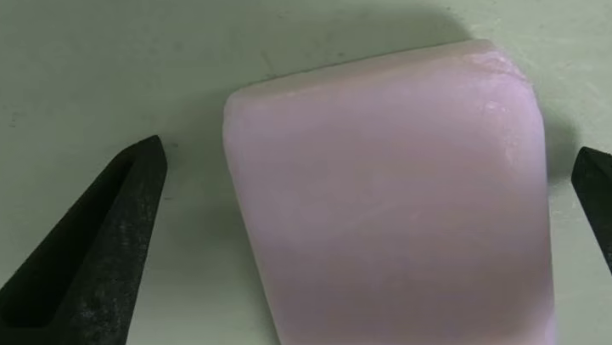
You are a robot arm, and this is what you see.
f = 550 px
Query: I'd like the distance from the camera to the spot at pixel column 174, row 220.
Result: Approximately 5.3 inches
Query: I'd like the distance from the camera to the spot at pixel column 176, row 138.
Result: Approximately 5.0 inches
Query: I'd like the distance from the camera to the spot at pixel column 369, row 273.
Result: Approximately 4.3 inches
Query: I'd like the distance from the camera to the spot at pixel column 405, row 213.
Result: Approximately 4.1 inches
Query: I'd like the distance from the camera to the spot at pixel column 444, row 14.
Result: Approximately 4.6 inches
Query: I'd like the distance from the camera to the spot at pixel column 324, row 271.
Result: Approximately 4.3 inches
